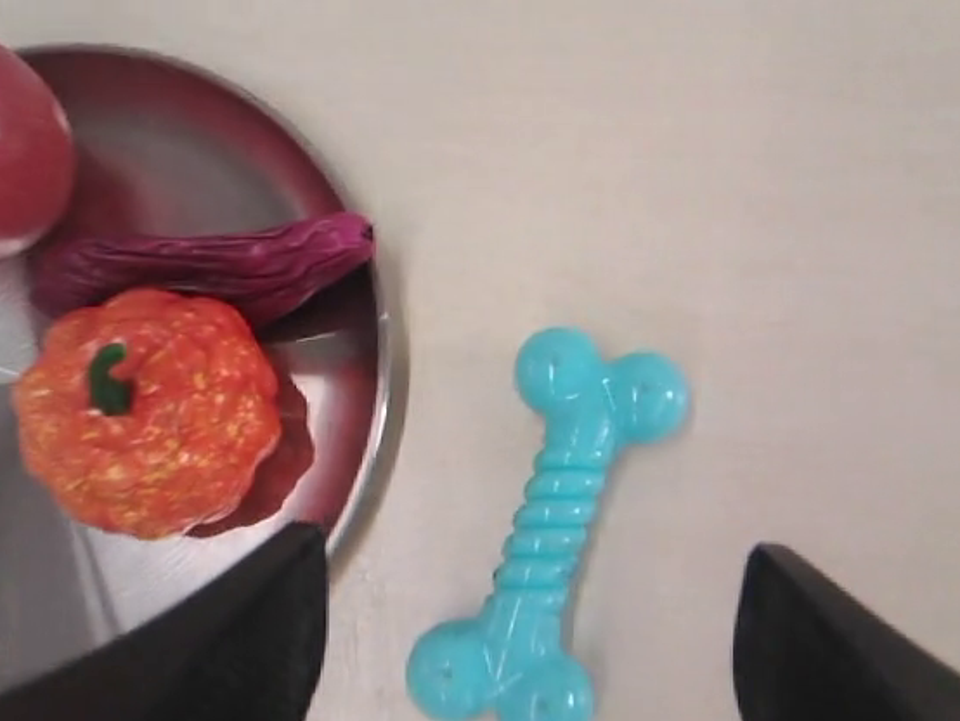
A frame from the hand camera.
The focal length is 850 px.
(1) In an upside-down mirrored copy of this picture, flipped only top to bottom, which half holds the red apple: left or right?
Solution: Left
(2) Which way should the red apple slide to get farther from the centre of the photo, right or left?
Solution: Left
